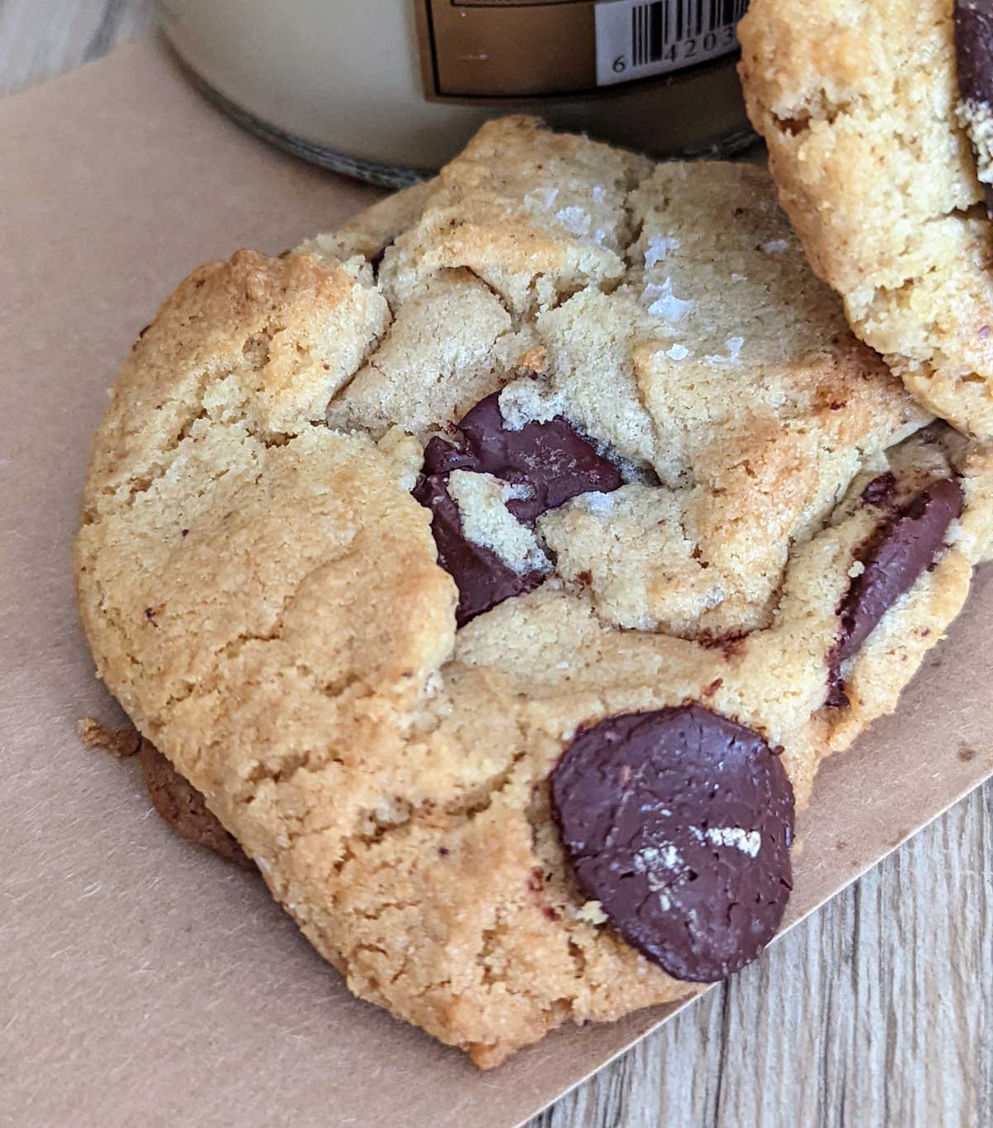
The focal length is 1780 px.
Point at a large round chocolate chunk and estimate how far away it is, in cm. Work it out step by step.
Position in the image: (679, 836)
Opposite edges: (621, 717), (742, 965)
Apparent span = sqrt((742 - 621)**2 + (965 - 717)**2) = 276 px
True span ~ 2.5 cm
Distance = focal length * true span / apparent span = 1780 * 2.5 / 276 = 16.1 cm
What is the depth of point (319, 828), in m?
0.16
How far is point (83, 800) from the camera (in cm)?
18.5
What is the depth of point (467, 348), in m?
0.18
